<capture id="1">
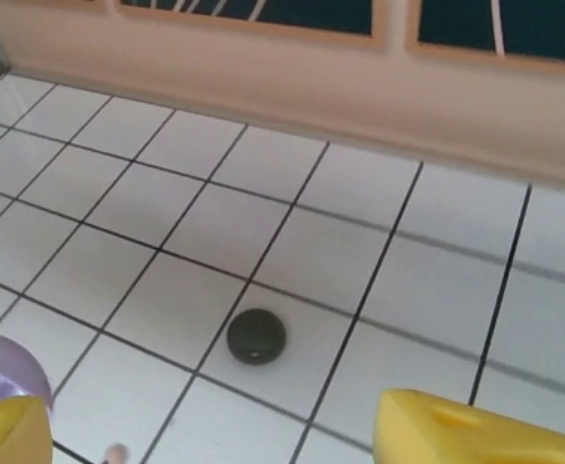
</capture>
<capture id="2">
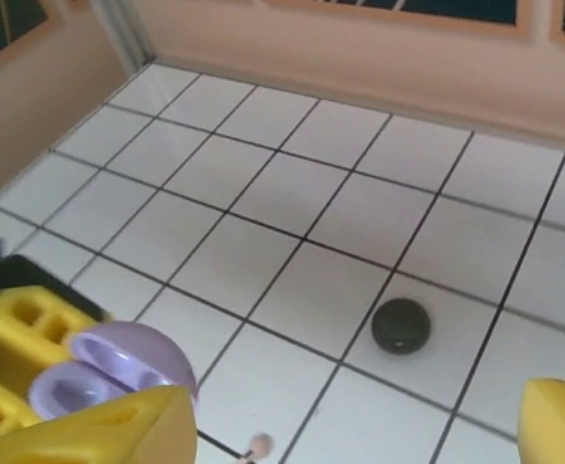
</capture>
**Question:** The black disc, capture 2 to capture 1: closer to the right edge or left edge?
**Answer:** left edge

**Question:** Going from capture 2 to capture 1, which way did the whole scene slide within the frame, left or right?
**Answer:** left

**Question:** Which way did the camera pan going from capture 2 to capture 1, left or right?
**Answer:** right

